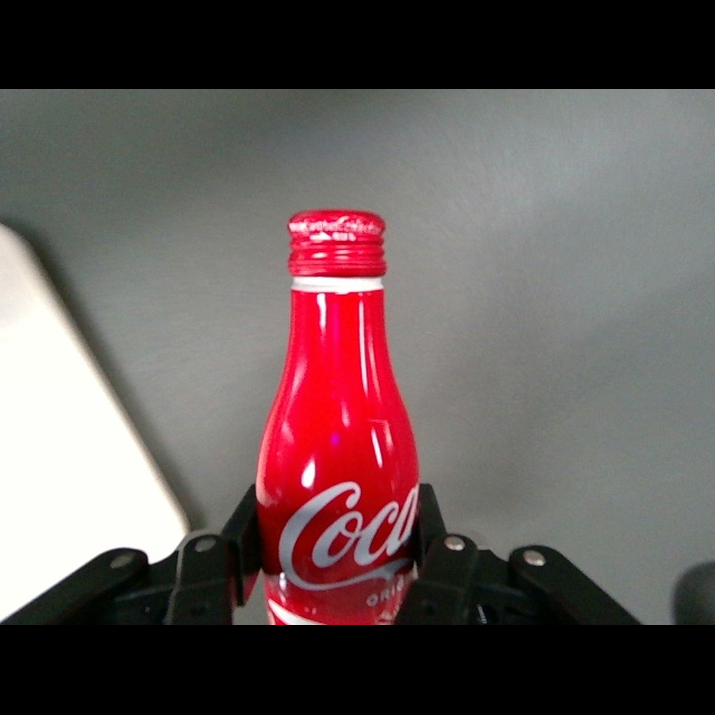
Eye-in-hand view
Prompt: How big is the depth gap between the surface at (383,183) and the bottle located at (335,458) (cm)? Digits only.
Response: 16.3

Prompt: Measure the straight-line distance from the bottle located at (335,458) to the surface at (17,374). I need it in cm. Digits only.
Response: 29.1

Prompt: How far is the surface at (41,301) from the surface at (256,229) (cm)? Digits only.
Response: 15.3

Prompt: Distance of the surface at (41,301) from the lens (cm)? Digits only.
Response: 28.6

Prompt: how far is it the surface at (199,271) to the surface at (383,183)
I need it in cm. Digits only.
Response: 13.3

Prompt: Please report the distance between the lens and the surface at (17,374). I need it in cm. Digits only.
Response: 29.0

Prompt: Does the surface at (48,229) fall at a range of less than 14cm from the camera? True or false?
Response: False

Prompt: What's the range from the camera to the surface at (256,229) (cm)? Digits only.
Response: 27.9

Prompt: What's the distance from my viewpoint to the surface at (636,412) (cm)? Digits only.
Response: 28.9

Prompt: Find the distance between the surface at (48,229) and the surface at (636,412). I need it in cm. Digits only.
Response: 41.1

